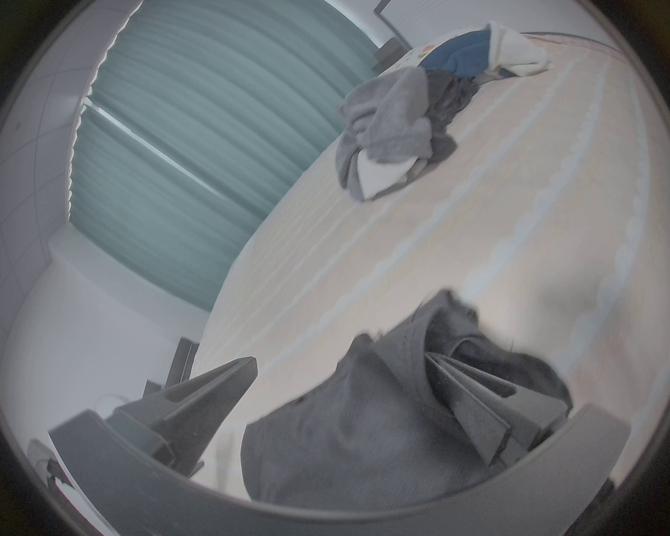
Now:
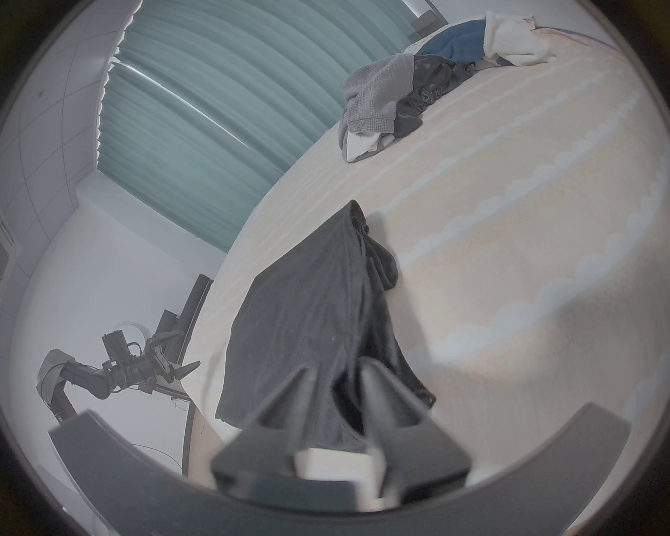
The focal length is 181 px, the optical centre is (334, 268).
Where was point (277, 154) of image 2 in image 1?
[253, 202]
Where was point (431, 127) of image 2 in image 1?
[478, 148]
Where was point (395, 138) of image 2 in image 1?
[428, 165]
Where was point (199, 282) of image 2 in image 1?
[181, 347]
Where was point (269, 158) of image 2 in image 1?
[244, 207]
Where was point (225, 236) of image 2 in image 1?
[204, 294]
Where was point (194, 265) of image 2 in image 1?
[174, 327]
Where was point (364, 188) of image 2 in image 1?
[417, 236]
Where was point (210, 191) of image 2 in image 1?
[185, 246]
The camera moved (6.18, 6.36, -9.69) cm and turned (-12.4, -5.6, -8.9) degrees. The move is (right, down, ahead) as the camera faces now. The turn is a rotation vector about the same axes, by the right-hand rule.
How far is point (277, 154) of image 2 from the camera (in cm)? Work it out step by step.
Match in image 1: (253, 202)
Lens distortion: too large to triangulate
Estimated depth ≈ 140.1 cm
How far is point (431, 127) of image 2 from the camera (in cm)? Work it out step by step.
Match in image 1: (478, 148)
Lens distortion: too large to triangulate
Estimated depth ≈ 20.2 cm
